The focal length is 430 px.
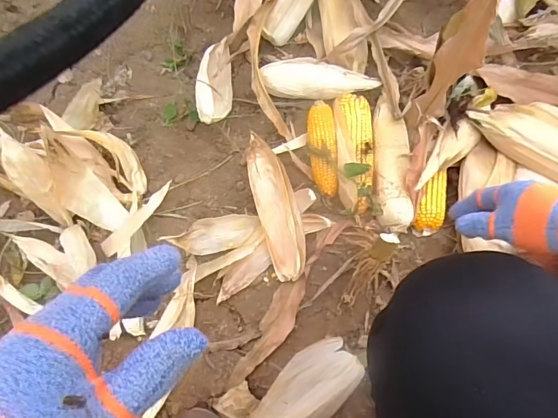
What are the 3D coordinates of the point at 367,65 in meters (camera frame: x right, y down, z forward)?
(0.147, -0.239, 0.714)

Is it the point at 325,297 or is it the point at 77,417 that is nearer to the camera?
the point at 77,417

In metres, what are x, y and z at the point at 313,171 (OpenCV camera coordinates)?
(0.057, -0.062, 0.711)

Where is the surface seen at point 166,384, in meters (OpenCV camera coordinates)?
(-0.050, 0.078, 0.190)

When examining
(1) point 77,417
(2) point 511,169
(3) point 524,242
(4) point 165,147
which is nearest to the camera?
(1) point 77,417

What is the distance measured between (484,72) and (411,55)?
0.127 metres

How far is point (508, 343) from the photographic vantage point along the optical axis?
309 millimetres

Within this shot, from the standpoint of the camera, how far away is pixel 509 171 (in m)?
0.660

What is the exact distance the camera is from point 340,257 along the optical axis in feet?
2.233

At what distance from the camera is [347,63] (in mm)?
720

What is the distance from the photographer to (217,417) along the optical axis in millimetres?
620

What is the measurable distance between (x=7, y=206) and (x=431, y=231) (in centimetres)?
71.1

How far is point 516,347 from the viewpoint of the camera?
1.005ft

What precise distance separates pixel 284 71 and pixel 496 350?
0.546 metres

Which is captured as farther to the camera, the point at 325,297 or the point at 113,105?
the point at 113,105

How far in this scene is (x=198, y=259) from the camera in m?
0.695

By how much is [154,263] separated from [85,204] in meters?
0.511

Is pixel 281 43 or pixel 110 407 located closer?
pixel 110 407

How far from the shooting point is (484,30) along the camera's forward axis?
493 mm

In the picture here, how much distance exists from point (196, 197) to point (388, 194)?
0.316 meters

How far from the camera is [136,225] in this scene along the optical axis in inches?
25.51

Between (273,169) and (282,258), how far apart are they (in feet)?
0.456

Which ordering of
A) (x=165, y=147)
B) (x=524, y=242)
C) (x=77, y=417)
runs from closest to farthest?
(x=77, y=417) → (x=524, y=242) → (x=165, y=147)
